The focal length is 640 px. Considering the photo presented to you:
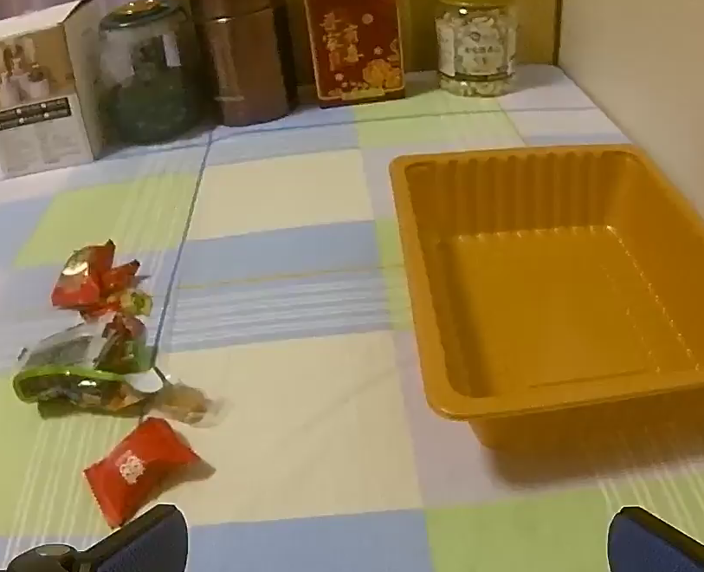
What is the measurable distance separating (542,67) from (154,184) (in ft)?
1.746

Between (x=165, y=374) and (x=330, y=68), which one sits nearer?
(x=165, y=374)

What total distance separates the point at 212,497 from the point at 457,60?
58.8 centimetres

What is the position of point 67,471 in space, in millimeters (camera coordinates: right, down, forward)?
(-182, 112, 372)

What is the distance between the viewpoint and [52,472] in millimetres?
372

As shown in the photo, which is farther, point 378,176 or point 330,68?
point 330,68

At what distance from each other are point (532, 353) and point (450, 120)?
15.05 inches

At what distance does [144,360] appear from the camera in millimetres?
444

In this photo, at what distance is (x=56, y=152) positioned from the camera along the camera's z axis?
2.368 ft

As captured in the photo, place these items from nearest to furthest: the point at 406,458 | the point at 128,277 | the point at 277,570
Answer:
the point at 277,570 < the point at 406,458 < the point at 128,277

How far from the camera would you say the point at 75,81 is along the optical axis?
0.672m

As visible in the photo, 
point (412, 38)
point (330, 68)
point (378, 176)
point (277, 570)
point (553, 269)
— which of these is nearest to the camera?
point (277, 570)

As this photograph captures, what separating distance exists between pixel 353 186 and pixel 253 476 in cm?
32.9

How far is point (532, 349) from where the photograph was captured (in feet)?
1.350

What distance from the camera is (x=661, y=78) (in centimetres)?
56.6

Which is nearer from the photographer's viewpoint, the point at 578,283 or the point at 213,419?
the point at 213,419

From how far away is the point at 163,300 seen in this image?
50.4 cm

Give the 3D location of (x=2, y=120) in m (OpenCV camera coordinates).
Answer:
(-0.424, -0.210, 0.689)

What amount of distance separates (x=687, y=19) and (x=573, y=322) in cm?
31.4

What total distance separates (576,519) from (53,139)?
0.693 metres

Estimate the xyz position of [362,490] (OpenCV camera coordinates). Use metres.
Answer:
(0.005, 0.111, 0.341)

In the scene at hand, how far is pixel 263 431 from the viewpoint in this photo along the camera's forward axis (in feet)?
1.260

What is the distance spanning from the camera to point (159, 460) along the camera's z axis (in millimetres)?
349
